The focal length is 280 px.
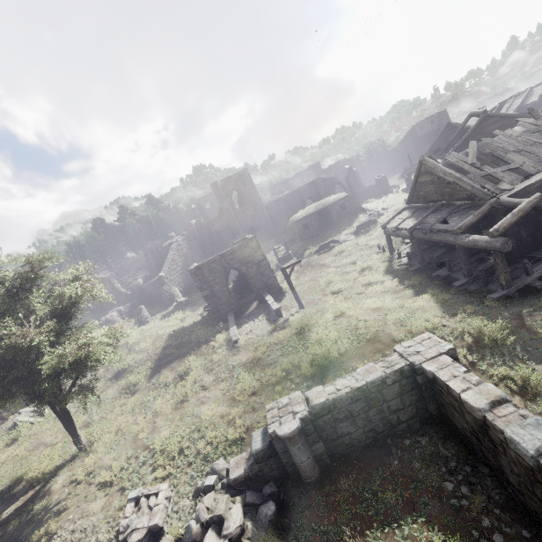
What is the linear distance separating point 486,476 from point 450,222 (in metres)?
12.6

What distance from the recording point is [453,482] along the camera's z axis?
7.03 metres

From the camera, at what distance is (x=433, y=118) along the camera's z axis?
66.9m

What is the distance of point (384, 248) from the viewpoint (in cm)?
2574

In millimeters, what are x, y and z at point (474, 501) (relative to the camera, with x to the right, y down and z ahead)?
(4746, 5390, 6503)

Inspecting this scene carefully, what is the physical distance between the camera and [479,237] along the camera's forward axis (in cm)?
1293

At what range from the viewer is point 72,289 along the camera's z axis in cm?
1138

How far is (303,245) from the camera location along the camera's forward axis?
34687 millimetres

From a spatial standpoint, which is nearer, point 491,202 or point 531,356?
point 531,356

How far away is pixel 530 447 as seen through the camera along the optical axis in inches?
196

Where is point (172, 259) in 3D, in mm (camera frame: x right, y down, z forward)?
(-12717, -1515, 36522)

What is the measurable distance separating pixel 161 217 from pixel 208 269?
109ft

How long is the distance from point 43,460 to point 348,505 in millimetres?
15111

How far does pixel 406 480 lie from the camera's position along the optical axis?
7.45 metres

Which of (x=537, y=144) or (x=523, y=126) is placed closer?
(x=537, y=144)

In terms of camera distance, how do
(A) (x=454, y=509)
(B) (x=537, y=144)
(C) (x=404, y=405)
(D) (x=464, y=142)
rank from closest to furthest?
(A) (x=454, y=509) < (C) (x=404, y=405) < (B) (x=537, y=144) < (D) (x=464, y=142)

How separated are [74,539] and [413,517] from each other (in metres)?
10.6

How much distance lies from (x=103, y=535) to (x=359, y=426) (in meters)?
8.85

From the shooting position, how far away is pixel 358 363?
12.1m

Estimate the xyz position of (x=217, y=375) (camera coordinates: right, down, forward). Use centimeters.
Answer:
(-290, 567, 1526)

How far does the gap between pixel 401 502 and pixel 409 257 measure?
54.0ft

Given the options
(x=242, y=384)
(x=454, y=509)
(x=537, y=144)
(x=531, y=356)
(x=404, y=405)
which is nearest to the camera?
(x=454, y=509)
